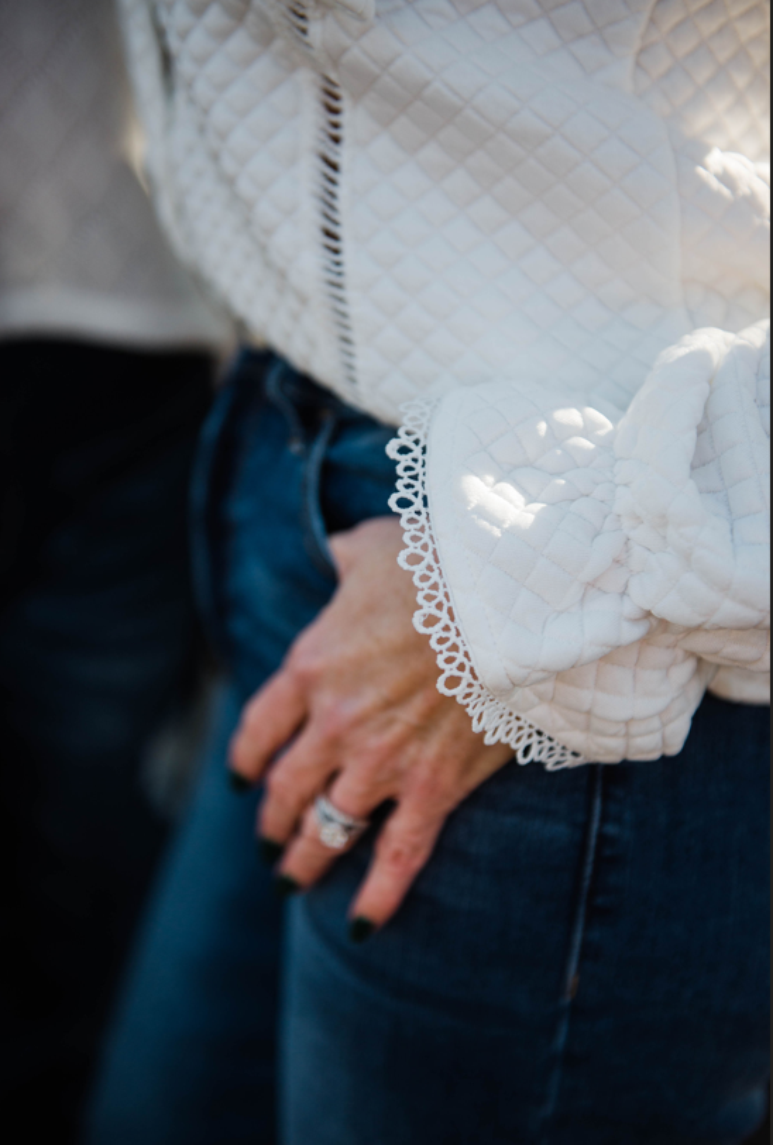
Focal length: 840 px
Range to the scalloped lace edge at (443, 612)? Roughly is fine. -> 277 mm.
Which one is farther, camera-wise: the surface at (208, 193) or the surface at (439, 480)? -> The surface at (208, 193).
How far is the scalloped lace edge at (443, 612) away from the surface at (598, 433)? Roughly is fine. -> 85 mm.
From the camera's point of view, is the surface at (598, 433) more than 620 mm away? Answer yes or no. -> No.
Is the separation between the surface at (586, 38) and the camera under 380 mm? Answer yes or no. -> Yes.
